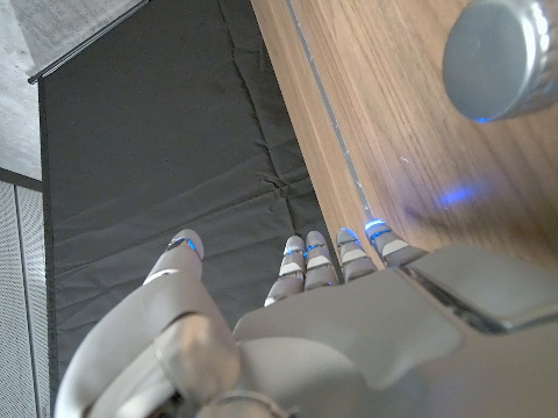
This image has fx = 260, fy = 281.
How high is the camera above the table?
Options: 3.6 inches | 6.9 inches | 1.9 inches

3.6 inches

